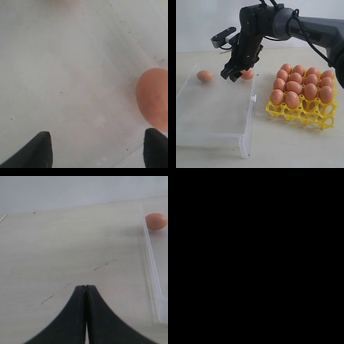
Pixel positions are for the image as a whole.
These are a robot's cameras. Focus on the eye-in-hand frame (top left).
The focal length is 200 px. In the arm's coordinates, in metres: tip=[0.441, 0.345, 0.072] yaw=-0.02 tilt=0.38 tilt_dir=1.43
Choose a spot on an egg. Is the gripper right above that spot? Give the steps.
Egg: pixel (163, 99)
Going straight down, the gripper lands at: (90, 123)
Error right in the image ~ 0.056 m
Error up in the image ~ 0.027 m
Image right, in the arm's axes = (cos(yaw), sin(yaw)) = (cos(-0.02), sin(-0.02)) = (1.000, -0.020)
Image up, in the arm's axes = (-sin(yaw), cos(yaw)) = (0.020, 1.000)
Move = error right * image right + error up * image up = 0.056 * (1.000, -0.020) + 0.027 * (0.020, 1.000) = (0.057, 0.026) m
Target = tip + move = (0.441, 0.345) + (0.057, 0.026) = (0.498, 0.371) m
Length of the move = sqrt(0.057**2 + 0.026**2) = 0.063 m
Lined up (within 0.02 m)? 0.063 >= 0.02, so no
